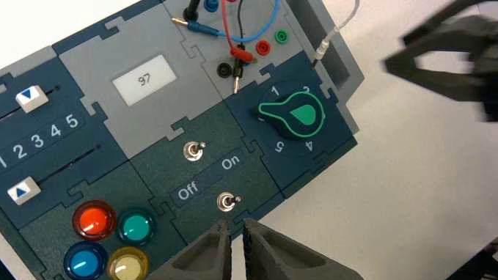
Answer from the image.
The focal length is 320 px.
Wider than 3cm? I mean the green-rimmed knob near 295,115. Answer in JSON.
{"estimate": true}
Could you figure out which of the top switch near 31,98 and the green-rimmed knob near 295,115 is farther away? Answer in JSON.
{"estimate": "green-rimmed knob"}
